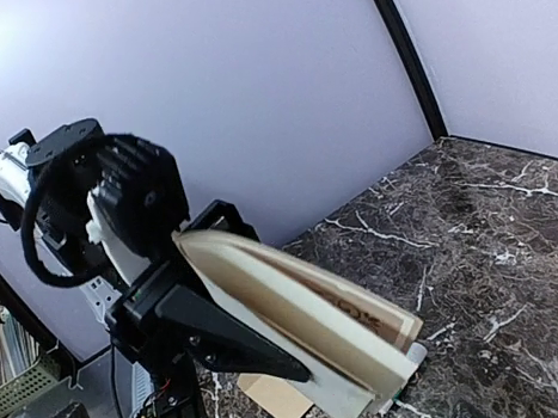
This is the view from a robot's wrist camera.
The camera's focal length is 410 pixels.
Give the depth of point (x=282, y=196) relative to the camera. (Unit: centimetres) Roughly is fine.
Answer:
86 cm.
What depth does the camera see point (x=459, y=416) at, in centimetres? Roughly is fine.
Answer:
9 cm.
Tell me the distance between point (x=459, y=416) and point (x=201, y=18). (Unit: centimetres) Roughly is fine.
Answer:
78 cm.
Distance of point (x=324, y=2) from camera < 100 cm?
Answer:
Yes.
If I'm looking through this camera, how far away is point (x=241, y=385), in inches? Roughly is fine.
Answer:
21 in.
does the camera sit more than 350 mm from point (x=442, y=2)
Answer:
Yes.
